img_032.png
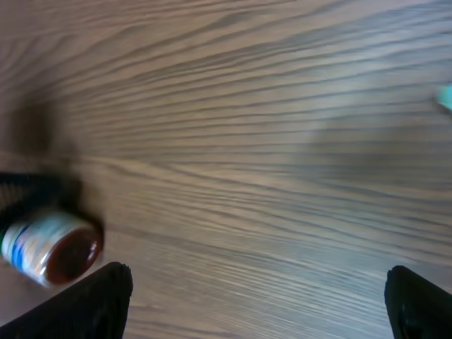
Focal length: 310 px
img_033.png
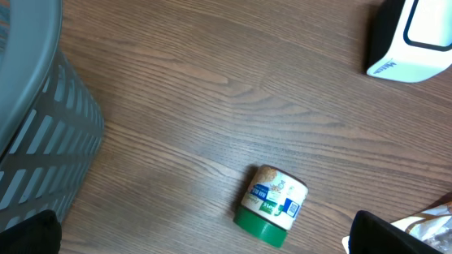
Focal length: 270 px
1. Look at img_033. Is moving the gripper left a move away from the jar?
Yes.
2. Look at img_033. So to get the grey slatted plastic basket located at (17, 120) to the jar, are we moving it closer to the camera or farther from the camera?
Farther.
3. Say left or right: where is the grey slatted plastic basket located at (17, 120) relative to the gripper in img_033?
Left.
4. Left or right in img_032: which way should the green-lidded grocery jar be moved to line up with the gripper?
Right.
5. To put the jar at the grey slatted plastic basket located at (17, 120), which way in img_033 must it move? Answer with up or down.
Up.
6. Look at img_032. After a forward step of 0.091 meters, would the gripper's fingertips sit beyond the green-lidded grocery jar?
No.
